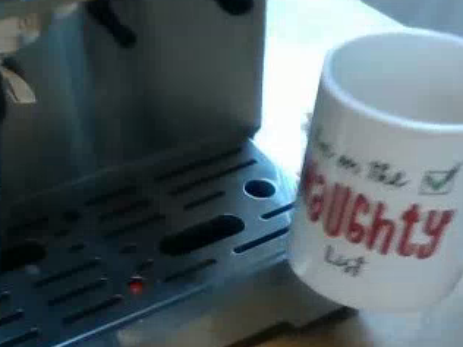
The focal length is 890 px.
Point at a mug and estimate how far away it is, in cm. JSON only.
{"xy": [416, 132], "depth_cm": 33.1}
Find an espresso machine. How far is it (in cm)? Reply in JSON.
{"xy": [88, 261], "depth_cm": 47.7}
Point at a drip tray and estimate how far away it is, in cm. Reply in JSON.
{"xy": [147, 268], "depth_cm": 47.5}
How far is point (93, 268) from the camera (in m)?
0.47
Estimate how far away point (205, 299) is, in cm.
46.3
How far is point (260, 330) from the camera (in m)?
0.49
